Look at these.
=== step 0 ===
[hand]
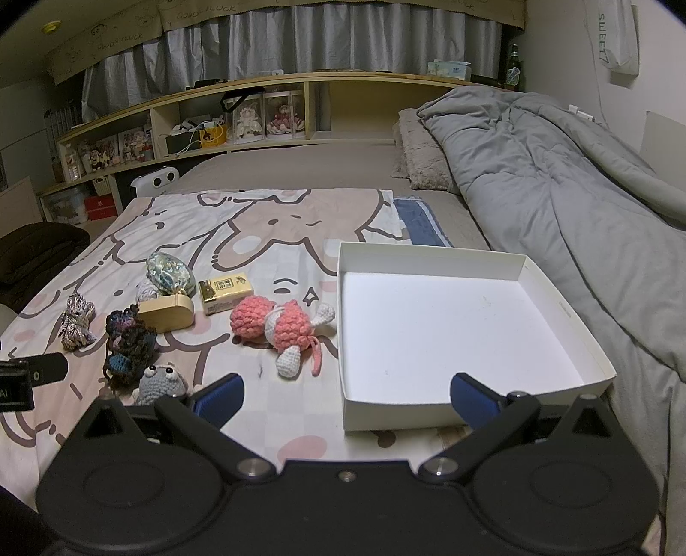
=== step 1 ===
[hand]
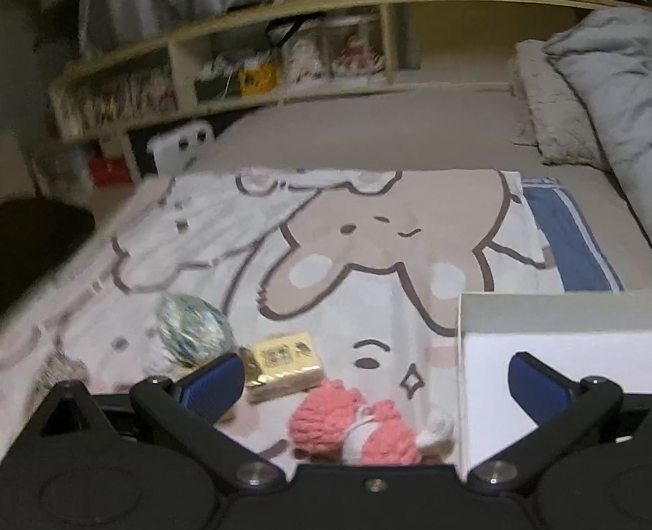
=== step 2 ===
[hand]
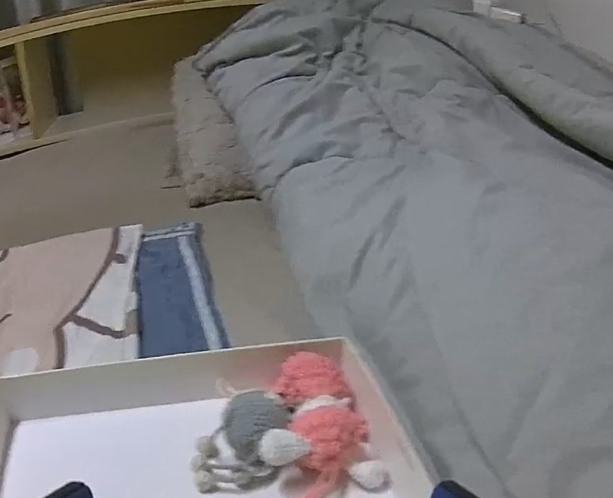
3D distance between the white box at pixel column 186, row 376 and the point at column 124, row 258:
26 cm
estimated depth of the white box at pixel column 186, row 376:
42 cm
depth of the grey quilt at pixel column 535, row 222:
40 cm
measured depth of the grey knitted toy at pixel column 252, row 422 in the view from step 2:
36 cm
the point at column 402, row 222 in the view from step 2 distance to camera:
50 cm
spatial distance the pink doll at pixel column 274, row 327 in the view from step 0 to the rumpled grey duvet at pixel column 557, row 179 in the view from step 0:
63 cm
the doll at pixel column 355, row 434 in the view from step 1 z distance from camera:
28 cm
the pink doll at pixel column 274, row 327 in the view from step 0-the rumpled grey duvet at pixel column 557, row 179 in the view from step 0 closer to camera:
the pink doll
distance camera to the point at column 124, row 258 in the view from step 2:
63 cm
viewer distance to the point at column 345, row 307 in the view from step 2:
49 cm
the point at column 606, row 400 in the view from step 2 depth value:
25 cm
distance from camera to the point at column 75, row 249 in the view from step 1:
112 cm
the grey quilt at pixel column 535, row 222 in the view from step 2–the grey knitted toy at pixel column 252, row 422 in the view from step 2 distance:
28 cm
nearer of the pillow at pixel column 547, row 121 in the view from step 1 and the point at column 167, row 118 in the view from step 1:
the pillow at pixel column 547, row 121 in the view from step 1
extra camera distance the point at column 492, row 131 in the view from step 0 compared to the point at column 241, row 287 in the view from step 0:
31 cm
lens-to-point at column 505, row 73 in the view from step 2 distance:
66 cm
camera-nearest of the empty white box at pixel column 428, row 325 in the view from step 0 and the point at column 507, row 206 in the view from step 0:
the empty white box at pixel column 428, row 325 in the view from step 0
